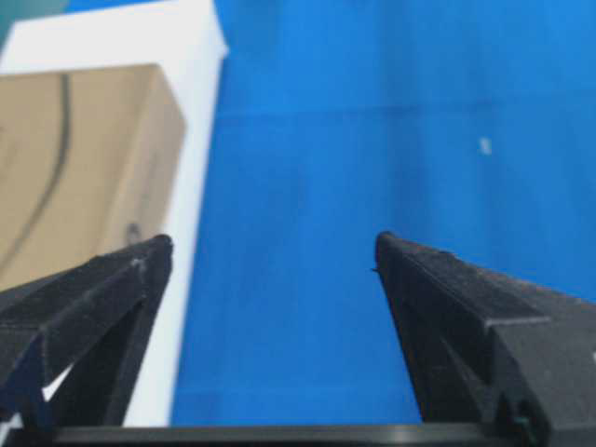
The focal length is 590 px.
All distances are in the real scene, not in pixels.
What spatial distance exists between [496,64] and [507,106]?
0.058 metres

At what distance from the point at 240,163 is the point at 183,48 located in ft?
0.408

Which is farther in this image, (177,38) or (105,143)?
(177,38)

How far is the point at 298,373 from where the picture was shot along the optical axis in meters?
0.439

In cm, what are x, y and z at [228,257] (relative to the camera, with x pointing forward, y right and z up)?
(51.1, -5.1, -3.3)

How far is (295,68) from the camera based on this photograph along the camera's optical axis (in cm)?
62.7

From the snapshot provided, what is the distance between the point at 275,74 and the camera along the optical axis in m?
0.626

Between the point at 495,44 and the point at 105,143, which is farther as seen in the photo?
the point at 495,44

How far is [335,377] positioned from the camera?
432 mm

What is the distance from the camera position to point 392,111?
0.570m

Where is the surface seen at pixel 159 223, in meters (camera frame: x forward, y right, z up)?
(0.455, -0.098, -0.003)

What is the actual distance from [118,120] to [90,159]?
0.127 ft

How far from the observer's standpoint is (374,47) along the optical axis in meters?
0.625

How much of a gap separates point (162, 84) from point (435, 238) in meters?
0.252

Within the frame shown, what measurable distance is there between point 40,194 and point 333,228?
0.233 meters

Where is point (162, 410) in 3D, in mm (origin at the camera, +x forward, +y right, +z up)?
(447, -94, -144)

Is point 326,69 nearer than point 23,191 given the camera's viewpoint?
No

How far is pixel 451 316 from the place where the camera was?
0.347 ft

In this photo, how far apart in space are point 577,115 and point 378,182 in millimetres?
191

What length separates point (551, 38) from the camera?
592 mm

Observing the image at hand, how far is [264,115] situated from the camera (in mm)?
596
